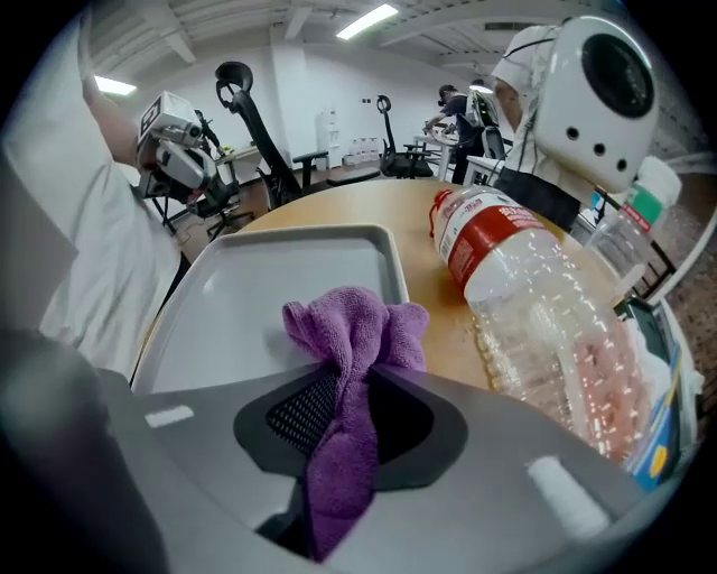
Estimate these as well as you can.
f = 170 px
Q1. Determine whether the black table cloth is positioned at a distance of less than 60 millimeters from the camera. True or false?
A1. Not in the image.

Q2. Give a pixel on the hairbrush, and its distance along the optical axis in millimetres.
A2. No hairbrush visible.

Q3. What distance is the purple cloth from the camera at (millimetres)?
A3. 107

